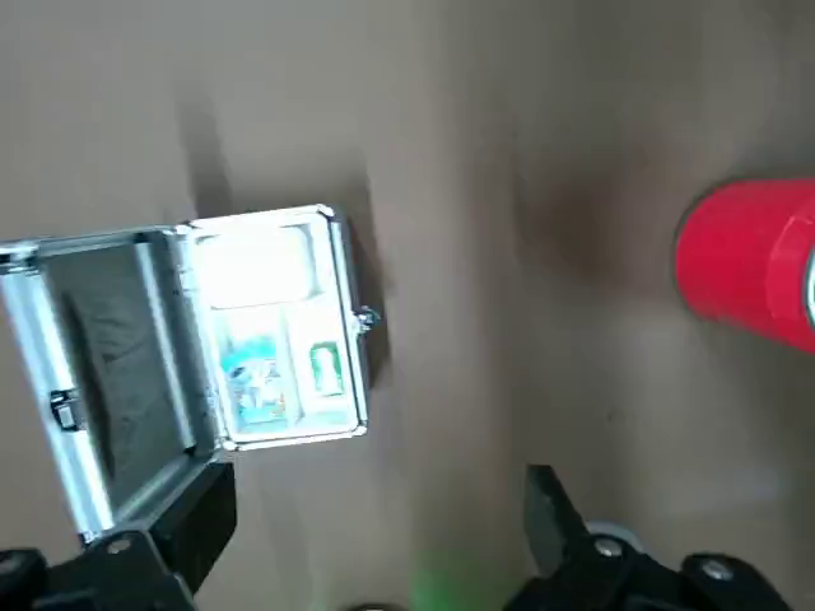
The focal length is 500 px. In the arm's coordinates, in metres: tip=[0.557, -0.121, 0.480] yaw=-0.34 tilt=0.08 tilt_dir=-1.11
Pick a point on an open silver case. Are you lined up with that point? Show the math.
Open silver case: at (266, 331)
Going straight down, the gripper lands at: (388, 284)
Error right in the image: about -0.133 m
Error up in the image: about -0.038 m
Image right, in the arm's axes = (cos(yaw), sin(yaw)) = (cos(-0.34), sin(-0.34)) = (0.943, -0.333)
Image up, in the arm's axes = (-sin(yaw), cos(yaw)) = (0.333, 0.943)
Move = error right * image right + error up * image up = -0.133 * (0.943, -0.333) + (-0.038) * (0.333, 0.943) = (-0.138, 0.008) m
Goal = tip + move = (0.557, -0.121) + (-0.138, 0.008) = (0.419, -0.113) m
Length of the move = sqrt((-0.138)^2 + 0.008^2) = 0.138 m
Lined up (within 0.02 m)? 0.138 >= 0.02, so no
